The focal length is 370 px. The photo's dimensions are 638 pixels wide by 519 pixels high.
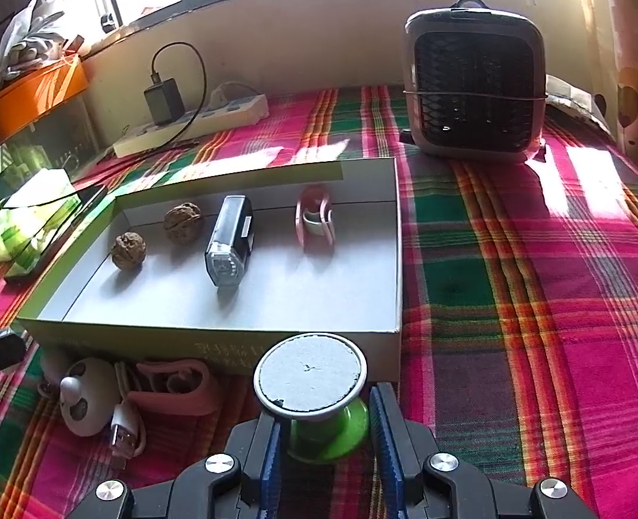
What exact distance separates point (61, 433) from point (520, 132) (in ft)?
1.25

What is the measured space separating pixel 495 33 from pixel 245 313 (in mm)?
266

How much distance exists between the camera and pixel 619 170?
0.872ft

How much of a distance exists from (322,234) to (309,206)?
0.075ft

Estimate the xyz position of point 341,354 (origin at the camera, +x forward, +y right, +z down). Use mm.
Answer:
(108, 7, 29)

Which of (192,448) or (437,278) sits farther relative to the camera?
(437,278)

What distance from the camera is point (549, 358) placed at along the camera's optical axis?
14.4cm

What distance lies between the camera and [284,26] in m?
0.50

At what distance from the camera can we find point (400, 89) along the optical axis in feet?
1.68

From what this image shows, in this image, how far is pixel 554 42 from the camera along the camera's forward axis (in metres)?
0.42

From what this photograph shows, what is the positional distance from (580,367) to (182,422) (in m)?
0.19

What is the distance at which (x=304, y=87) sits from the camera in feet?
1.84

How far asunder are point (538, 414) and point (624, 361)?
0.201 feet

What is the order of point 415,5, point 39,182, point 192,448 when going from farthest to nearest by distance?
point 415,5, point 39,182, point 192,448

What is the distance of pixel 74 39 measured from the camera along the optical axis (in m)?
0.46

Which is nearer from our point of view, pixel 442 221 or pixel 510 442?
pixel 510 442

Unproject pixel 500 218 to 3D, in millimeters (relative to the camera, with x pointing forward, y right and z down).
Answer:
(229, 123, -30)

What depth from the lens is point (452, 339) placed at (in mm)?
164

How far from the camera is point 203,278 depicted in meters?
0.23

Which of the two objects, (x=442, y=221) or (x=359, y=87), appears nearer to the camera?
(x=442, y=221)

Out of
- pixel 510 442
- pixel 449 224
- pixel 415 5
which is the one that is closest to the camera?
pixel 510 442

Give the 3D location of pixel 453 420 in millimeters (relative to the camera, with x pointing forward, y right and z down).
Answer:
(133, 56, 65)

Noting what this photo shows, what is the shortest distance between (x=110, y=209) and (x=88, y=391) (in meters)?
0.18
